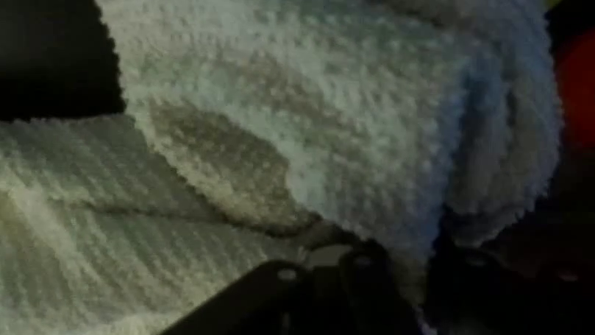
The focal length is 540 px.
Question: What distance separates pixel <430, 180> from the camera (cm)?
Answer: Close to 13.4 cm.

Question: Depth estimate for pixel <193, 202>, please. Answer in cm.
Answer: Close to 16.5 cm.

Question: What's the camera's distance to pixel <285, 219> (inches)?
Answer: It's about 6.2 in away.

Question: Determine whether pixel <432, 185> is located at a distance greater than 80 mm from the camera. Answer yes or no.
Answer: Yes

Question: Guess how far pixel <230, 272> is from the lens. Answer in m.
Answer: The camera is 0.154 m from pixel <230, 272>.

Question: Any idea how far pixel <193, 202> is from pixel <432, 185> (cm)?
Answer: I get 7.3 cm.

